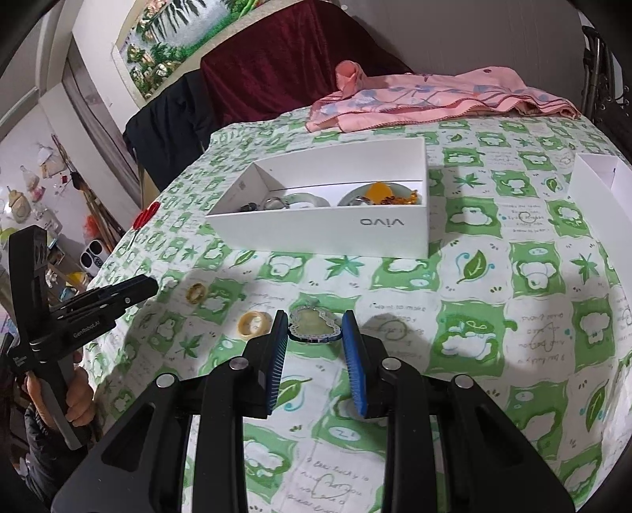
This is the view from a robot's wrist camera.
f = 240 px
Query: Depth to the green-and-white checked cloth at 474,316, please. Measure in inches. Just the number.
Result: 4.4
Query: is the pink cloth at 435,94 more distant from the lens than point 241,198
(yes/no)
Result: yes
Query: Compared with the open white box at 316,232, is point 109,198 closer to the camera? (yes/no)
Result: no
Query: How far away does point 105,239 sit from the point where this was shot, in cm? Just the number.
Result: 188.1
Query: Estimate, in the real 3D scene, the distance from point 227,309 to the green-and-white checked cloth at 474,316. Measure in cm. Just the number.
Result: 17.3
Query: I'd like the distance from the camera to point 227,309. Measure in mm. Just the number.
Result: 182
